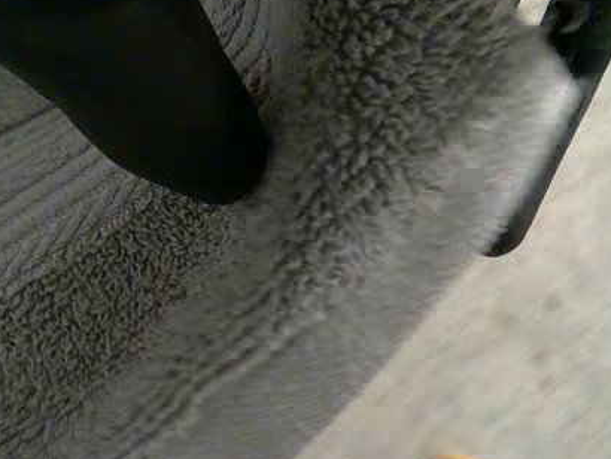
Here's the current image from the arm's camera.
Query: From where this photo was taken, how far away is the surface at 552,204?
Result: Roughly 0.607 m from the viewpoint.
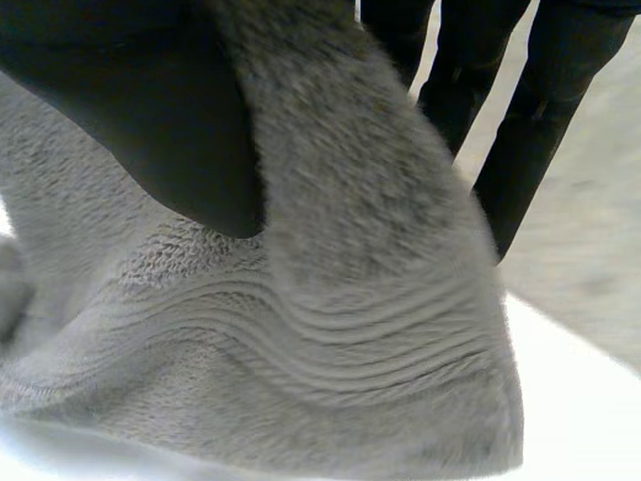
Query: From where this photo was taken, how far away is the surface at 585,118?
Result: Roughly 0.560 m from the viewpoint.
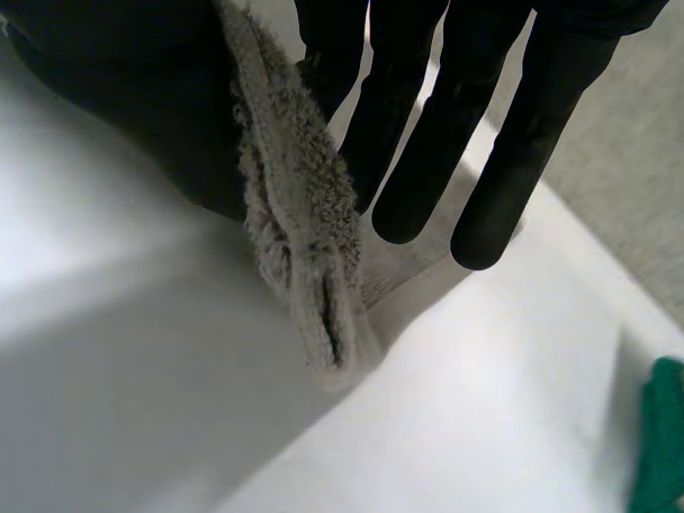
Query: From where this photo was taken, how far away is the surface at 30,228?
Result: Roughly 0.145 m from the viewpoint.
